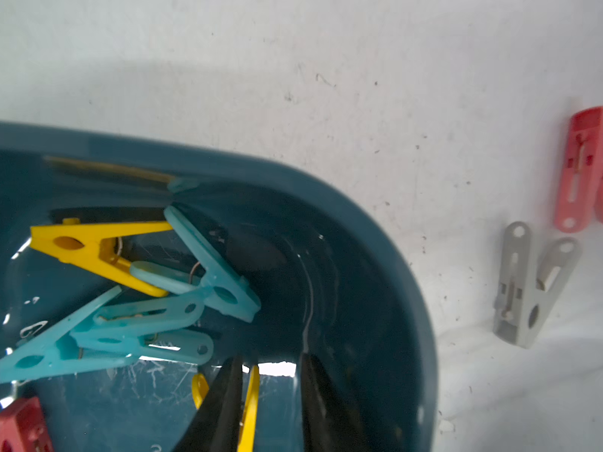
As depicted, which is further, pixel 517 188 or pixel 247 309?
pixel 517 188

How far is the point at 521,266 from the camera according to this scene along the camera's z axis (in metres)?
0.135

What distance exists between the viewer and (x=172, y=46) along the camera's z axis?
106 millimetres

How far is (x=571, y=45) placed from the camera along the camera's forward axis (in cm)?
14.2

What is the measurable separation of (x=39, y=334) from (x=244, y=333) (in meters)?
0.086

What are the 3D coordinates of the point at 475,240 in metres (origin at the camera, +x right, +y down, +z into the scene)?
(0.087, 0.007, 0.138)

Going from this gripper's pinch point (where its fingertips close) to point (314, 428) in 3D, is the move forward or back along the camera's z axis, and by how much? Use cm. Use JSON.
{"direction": "back", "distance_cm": 2.8}

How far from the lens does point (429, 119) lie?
0.130m

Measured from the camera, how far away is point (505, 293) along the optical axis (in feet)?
0.458

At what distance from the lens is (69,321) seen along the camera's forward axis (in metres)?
0.095

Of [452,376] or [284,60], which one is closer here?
[284,60]

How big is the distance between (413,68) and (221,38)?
3.57 inches

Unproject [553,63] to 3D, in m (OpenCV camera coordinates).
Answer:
(0.124, -0.076, 0.141)

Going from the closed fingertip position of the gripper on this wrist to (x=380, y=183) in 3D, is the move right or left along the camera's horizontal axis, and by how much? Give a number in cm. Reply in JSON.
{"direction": "right", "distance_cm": 4.7}

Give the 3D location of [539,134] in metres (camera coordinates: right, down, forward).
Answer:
(0.118, -0.043, 0.141)

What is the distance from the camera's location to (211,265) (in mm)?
104

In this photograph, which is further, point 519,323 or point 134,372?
point 519,323

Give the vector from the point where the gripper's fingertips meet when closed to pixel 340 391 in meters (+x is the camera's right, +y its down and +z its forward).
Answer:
(0.024, 0.007, 0.001)

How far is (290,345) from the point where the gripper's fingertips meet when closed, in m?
0.026

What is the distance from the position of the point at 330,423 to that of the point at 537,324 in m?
0.127

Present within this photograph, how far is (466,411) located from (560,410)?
55 mm

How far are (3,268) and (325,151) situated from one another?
0.149 meters

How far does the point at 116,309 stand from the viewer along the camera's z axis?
10.2cm

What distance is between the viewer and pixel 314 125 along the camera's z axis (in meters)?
0.119

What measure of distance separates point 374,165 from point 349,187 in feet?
0.052
